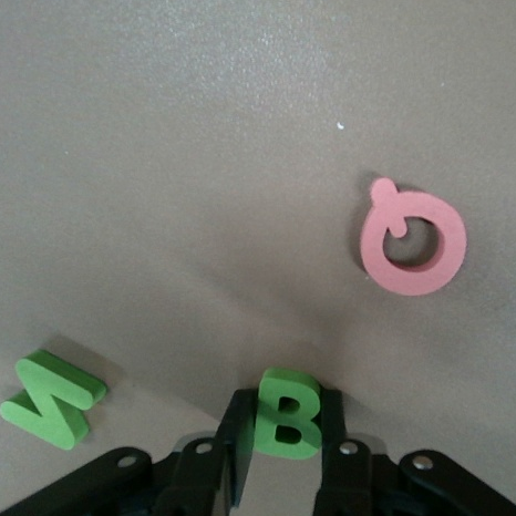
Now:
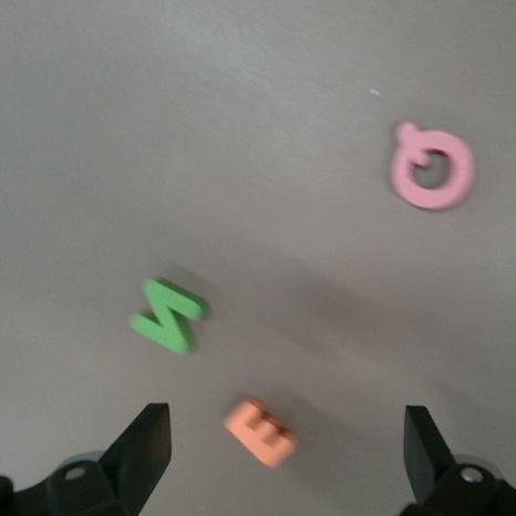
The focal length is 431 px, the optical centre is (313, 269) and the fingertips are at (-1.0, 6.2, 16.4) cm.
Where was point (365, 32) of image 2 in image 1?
[333, 38]
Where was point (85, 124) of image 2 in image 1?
out of view
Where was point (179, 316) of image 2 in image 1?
[66, 406]
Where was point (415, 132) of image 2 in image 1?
[393, 191]
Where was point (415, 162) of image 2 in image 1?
[391, 232]
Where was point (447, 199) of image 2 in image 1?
[428, 285]
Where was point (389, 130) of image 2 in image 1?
[357, 181]
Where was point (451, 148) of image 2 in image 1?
[437, 217]
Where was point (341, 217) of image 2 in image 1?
[288, 293]
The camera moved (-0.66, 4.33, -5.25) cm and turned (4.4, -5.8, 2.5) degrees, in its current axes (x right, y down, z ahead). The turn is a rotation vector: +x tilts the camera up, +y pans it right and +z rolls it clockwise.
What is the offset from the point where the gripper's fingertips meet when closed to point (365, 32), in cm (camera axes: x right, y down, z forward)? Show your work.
In image 1: (333, 38)
Lens distortion: small
Without the rotation = (333, 38) rotated by (-4.4, 5.8, -2.5) degrees = (366, 76)
Shift in y = 76 - 32 = 44 px
Pixels from centre = 76 - 269 = -193 px
Depth = (focal length × move down - pixels from centre × move ahead) / shift = (431 × 4.33 - (-193) × (-5.25)) / 44 = (1866.23 - 1013.25) / 44 = 852.98 / 44 = 19.4 cm
Right of the camera = (x - centre x) × depth / focal length = (365 - 313) × 19.4 / 431 = 2.3 cm
Down from the camera = (y - centre y) × depth / focal length = (32 - 269) × 19.4 / 431 = -10.7 cm
From the fingertips = (right, down, depth) - fingertips = (2.3, -10.7, 19.4) - (-1.0, 6.2, 16.4) = (3.3, -16.9, 3.0) cm
Between the fingers? no
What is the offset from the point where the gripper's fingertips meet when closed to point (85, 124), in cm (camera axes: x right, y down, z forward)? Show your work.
In image 1: out of view, so can't triangulate
Estimated depth ≈ 21.5 cm
Right of the camera = (x - centre x) × depth / focal length = (85 - 313) × 21.5 / 431 = -11.4 cm
Down from the camera = (y - centre y) × depth / focal length = (124 - 269) × 21.5 / 431 = -7.2 cm
From the fingertips = (right, down, depth) - fingertips = (-11.4, -7.2, 21.5) - (-1.0, 6.2, 16.4) = (-10.4, -13.4, 5.1) cm
Between the fingers? no
